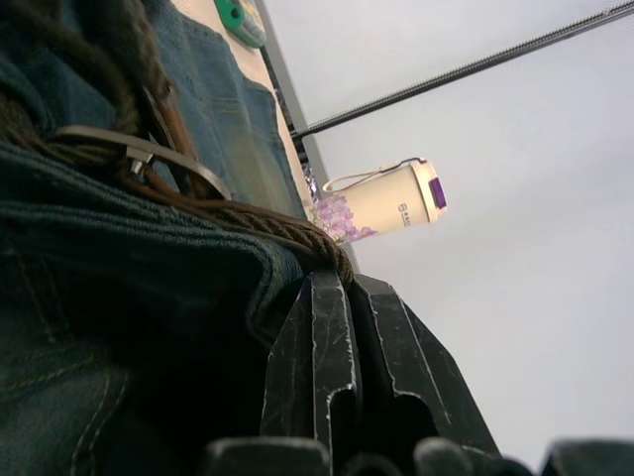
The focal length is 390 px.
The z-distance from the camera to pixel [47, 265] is 10 centimetres.
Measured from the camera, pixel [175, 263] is 9 centimetres away.
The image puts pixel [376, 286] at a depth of 9 centimetres.
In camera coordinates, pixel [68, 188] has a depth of 8 centimetres.
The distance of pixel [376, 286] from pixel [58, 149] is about 8 centimetres.
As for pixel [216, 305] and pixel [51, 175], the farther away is pixel [216, 305].
